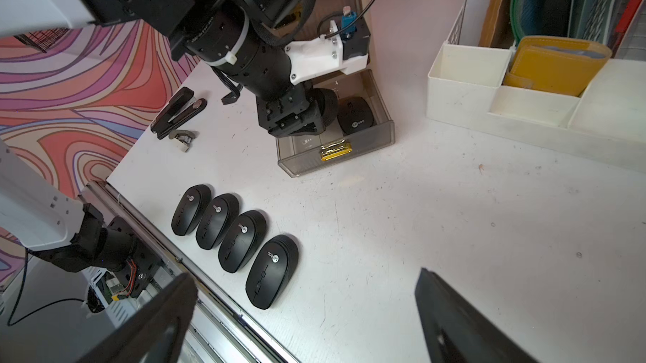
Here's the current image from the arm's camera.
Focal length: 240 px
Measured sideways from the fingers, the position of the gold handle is 37 millimeters to the right.
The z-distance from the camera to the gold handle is 394 millimeters.
